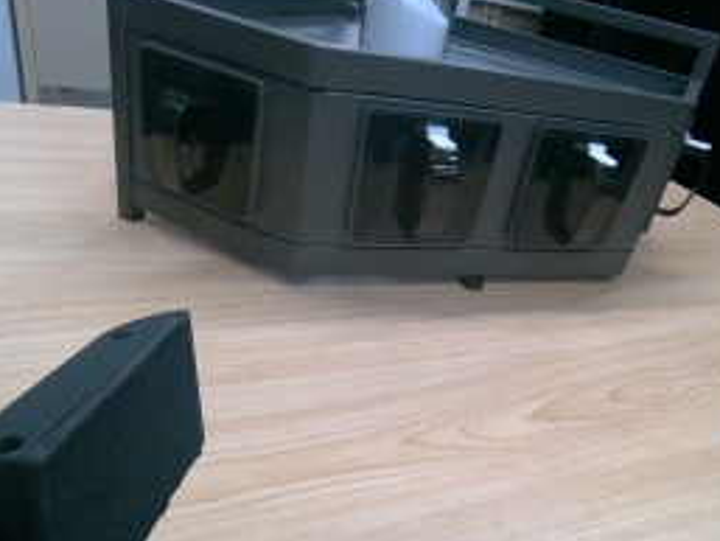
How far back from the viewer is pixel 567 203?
1.291 feet

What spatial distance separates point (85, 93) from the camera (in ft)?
5.10

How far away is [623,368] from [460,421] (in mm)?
132

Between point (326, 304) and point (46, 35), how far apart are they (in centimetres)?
140.7

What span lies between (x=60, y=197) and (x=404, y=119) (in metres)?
0.26

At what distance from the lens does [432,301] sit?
0.40 metres

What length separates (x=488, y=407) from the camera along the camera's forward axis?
307mm

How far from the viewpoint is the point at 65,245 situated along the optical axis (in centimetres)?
38.4

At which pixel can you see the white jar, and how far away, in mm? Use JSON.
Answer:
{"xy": [404, 15], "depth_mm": 425}

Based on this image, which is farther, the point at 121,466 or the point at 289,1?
the point at 289,1

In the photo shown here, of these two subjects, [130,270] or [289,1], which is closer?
[130,270]

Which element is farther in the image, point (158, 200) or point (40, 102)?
point (40, 102)

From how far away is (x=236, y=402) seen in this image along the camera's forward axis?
11.17 inches

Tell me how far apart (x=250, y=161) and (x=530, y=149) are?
0.17 meters

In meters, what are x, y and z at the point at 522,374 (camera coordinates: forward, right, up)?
(0.340, 0.093, -0.059)

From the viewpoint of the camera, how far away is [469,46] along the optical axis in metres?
0.54

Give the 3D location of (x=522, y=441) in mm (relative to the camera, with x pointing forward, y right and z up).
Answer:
(288, 79, -83)

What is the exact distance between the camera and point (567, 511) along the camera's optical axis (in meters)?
0.25
